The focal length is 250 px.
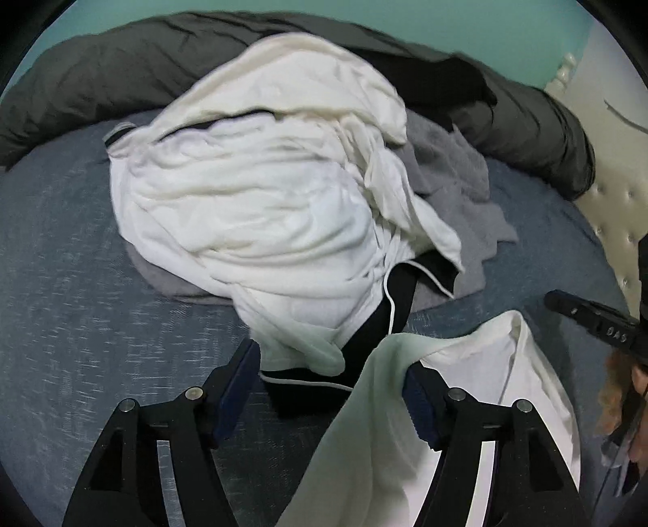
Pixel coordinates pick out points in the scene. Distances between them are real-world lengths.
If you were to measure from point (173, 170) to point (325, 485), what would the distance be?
23.7cm

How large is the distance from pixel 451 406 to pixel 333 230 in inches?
5.09

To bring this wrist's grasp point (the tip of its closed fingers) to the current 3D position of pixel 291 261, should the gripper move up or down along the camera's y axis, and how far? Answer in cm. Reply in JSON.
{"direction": "up", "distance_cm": 4.4}

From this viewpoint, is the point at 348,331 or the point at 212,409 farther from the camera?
the point at 348,331

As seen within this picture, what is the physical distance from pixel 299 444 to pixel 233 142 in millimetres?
217

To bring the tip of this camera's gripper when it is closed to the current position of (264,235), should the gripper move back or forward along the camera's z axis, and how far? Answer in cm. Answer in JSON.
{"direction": "forward", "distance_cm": 2.1}

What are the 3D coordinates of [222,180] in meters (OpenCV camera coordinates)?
(-0.071, -0.067, 0.157)

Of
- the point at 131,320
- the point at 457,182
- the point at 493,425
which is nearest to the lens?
the point at 493,425

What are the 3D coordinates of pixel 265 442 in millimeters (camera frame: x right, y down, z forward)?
(-35, 100, 125)

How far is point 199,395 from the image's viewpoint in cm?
6.9

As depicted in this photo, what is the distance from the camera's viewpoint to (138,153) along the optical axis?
0.177 meters

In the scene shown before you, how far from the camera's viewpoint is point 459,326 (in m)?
0.203

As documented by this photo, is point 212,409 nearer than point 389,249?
Yes

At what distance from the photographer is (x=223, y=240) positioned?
0.148 m

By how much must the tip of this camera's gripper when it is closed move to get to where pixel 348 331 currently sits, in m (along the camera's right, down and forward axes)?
(0.016, 0.000, 0.027)

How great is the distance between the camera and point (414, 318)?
19.6 centimetres

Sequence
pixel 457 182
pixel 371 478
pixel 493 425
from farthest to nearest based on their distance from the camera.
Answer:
pixel 457 182
pixel 371 478
pixel 493 425

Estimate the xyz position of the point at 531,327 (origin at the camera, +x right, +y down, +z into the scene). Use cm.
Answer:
(25.3, 6.2, 22.3)

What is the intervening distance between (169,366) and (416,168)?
291 mm

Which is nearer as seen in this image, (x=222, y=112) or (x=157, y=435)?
(x=157, y=435)

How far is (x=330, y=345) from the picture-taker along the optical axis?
0.146 m

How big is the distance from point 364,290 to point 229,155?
0.140 m

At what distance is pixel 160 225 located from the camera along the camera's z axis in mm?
150

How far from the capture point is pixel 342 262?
0.166m

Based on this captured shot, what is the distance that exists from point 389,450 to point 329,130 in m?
0.227

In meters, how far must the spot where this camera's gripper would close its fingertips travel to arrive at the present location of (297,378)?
0.030

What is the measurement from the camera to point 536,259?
30.0 cm
